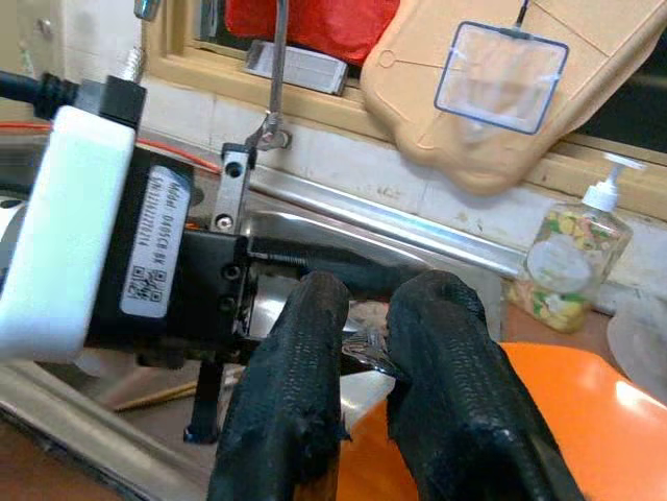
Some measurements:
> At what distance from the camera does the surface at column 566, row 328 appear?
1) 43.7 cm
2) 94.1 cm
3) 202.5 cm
1
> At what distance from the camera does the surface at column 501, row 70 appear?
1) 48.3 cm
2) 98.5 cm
1
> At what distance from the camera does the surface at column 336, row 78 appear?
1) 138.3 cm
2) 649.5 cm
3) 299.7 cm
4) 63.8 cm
4
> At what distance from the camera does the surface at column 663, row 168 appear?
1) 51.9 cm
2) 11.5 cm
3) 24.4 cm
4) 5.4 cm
1
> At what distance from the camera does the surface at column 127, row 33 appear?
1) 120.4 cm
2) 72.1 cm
2
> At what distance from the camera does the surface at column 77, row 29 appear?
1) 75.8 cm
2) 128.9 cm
1
